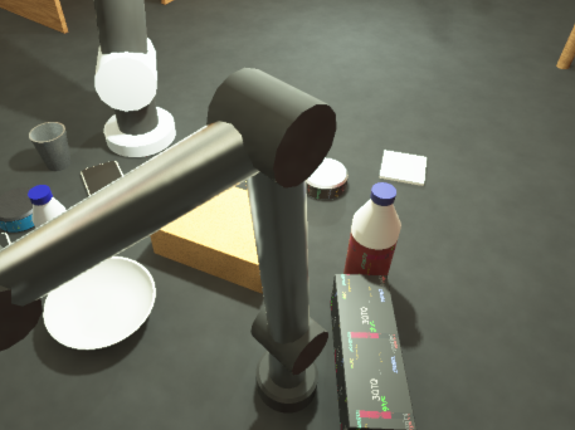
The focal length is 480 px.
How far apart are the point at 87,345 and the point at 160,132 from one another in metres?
0.464

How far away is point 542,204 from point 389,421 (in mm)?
541

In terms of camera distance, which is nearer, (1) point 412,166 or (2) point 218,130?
(2) point 218,130

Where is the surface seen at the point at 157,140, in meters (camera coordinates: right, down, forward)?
(-0.258, -0.149, 0.940)

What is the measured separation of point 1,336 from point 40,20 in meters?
1.342

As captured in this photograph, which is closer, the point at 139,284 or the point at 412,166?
the point at 139,284

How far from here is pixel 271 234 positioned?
0.375 m

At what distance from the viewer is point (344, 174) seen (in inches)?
34.54

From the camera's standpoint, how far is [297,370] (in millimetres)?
532

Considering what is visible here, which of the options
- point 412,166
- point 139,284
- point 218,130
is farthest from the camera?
point 412,166

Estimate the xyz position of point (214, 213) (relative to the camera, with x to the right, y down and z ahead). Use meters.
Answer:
(-0.115, -0.003, 0.753)

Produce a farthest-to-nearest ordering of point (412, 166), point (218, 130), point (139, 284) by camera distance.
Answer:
1. point (412, 166)
2. point (139, 284)
3. point (218, 130)

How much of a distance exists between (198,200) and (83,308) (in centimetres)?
47.1

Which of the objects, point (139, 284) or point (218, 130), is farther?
point (139, 284)

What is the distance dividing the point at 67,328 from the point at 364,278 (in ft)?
1.373

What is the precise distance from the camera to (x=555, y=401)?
639 millimetres

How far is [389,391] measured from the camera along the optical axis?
0.561 metres

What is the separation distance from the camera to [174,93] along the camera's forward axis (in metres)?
1.122

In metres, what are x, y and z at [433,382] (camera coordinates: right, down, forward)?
(0.184, 0.214, 0.647)

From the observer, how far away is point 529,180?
93.3 centimetres

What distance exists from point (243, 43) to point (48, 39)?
564 millimetres

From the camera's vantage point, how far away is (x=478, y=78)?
1192mm

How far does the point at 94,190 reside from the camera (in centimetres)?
86.6
